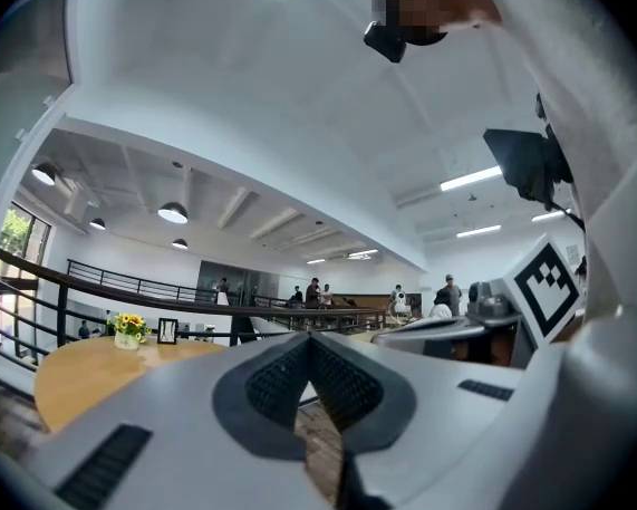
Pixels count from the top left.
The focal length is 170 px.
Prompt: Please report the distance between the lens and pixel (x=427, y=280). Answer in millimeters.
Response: Pixel (x=427, y=280) is at a depth of 4666 millimeters.

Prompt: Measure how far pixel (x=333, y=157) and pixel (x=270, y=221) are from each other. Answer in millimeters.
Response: The direct distance between pixel (x=333, y=157) and pixel (x=270, y=221) works out to 3178 millimeters.

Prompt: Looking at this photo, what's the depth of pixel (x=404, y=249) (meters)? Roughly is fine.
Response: In camera coordinates, pixel (x=404, y=249) has a depth of 3.45 meters.

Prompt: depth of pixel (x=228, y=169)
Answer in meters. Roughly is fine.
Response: The distance between the lens and pixel (x=228, y=169) is 1.15 meters.

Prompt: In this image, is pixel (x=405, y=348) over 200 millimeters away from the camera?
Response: No

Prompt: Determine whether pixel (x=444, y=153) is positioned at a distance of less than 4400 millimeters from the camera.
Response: Yes

